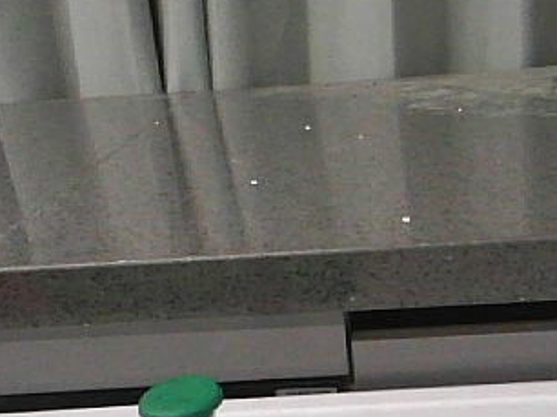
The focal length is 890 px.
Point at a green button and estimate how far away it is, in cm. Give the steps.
Pixel: (186, 399)
Opposite edges: (141, 400), (221, 400)
Apparent size = 221 − 141 = 80 px
Physical size ≈ 3.7 cm
Distance from the camera = focal length × physical size / apparent size = 890 × 3.7 / 80 = 41.2 cm
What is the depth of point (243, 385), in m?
0.572
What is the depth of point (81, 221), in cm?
61.4
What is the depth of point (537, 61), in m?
1.097
